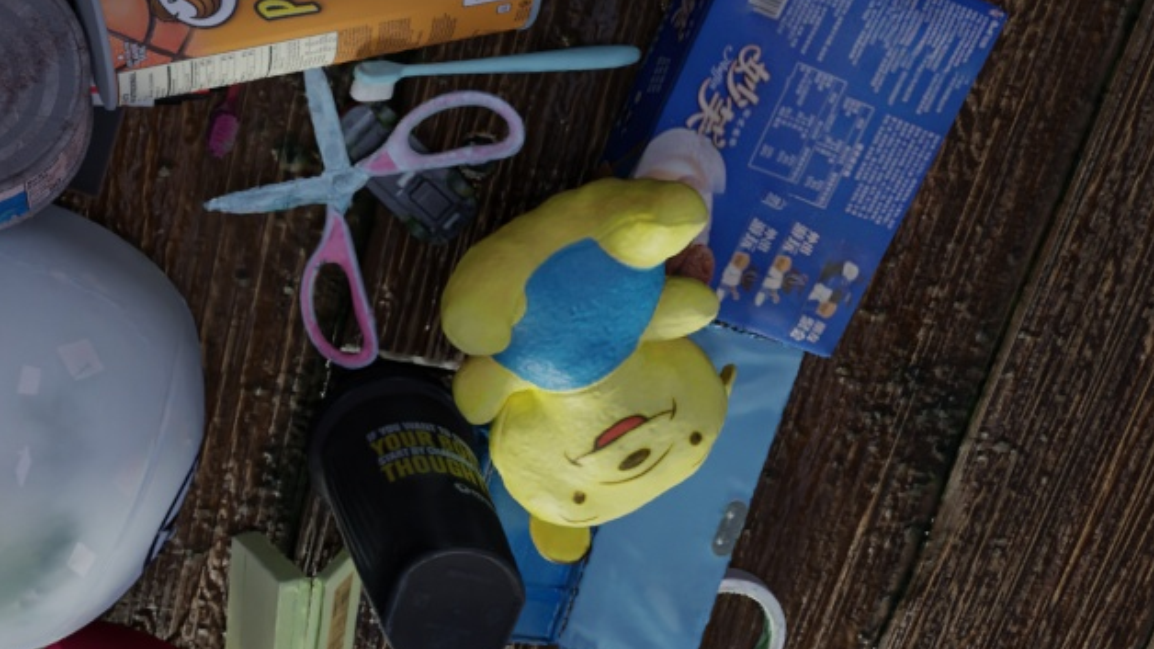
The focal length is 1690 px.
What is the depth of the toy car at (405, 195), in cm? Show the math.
Edges: (342, 119), (476, 211)
Actual size parallel to the image plane ~ 8.7 cm
Size in pixels = sqrt((476 - 342)**2 + (211 - 119)**2) = 163 px
Depth = focal length * actual size / size in pixels = 1690 * 8.7 / 163 = 90.2 cm
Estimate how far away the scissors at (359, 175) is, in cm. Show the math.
Edges: (500, 98), (322, 357)
Actual size parallel to the image plane ~ 16.5 cm
Size in pixels = sqrt((500 - 322)**2 + (357 - 98)**2) = 314 px
Depth = focal length * actual size / size in pixels = 1690 * 16.5 / 314 = 88.8 cm
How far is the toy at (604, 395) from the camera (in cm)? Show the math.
Edges: (578, 188), (575, 563)
Actual size parallel to the image plane ~ 19.7 cm
Size in pixels = sqrt((578 - 575)**2 + (563 - 188)**2) = 375 px
Depth = focal length * actual size / size in pixels = 1690 * 19.7 / 375 = 88.8 cm
